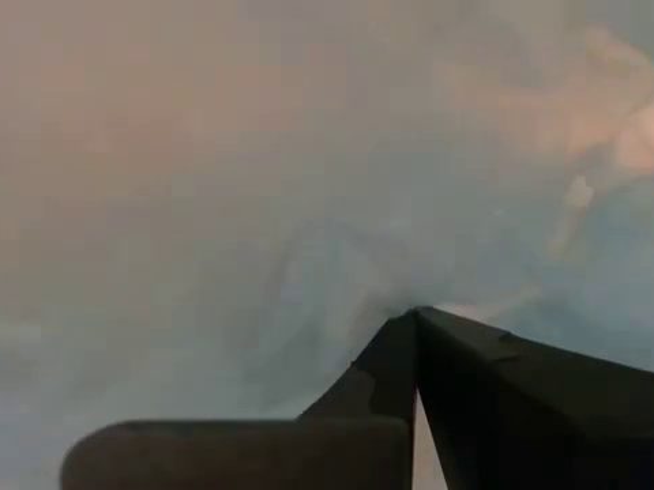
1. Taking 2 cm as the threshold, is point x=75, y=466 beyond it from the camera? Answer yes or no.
yes
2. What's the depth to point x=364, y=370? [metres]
Maybe 0.072 m.
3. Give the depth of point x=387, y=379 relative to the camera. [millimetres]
Roughly 69 mm.
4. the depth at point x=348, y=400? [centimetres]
Roughly 6.3 cm from the viewpoint.
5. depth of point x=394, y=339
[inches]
That's 3.3 in.
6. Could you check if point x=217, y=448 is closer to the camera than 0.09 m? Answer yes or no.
yes
